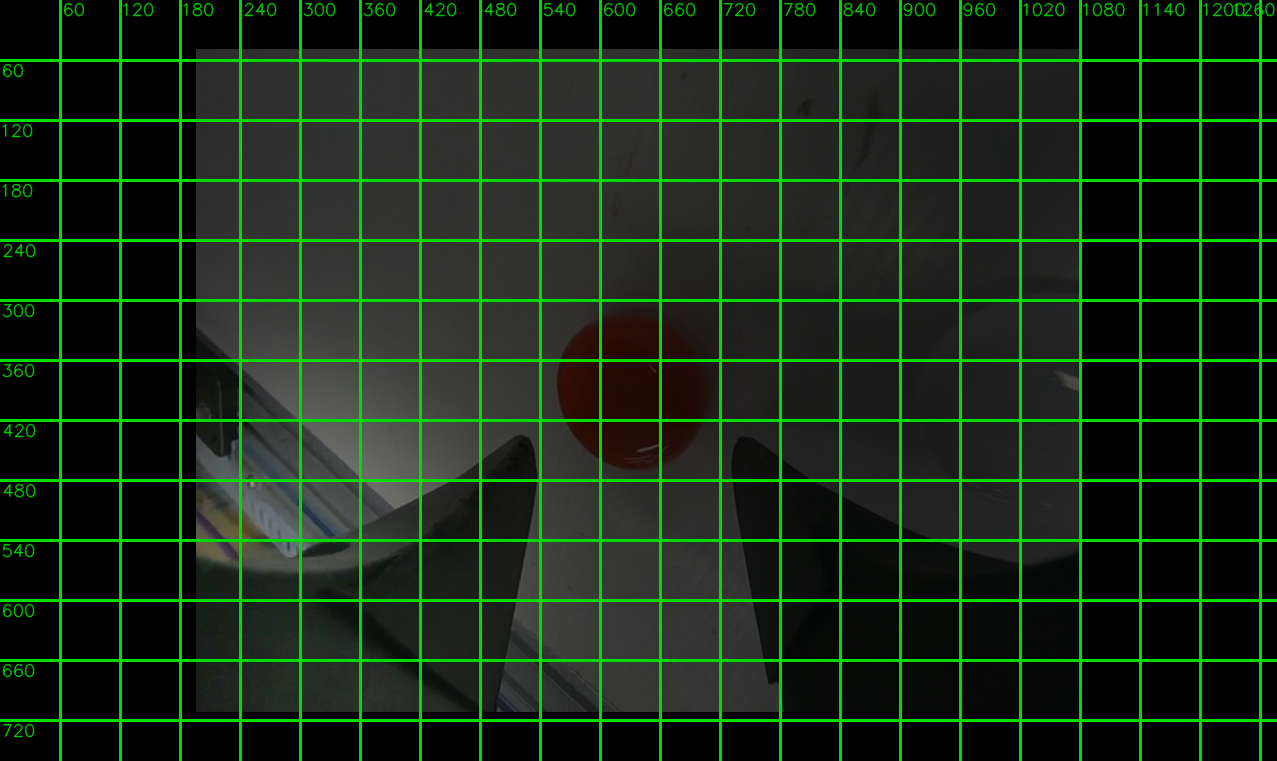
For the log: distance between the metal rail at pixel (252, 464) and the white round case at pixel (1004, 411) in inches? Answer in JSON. {"answer_in": 16.6}
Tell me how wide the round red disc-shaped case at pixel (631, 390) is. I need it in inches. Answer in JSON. {"answer_in": 1.8}
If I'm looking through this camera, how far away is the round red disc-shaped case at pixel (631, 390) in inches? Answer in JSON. {"answer_in": 6.1}
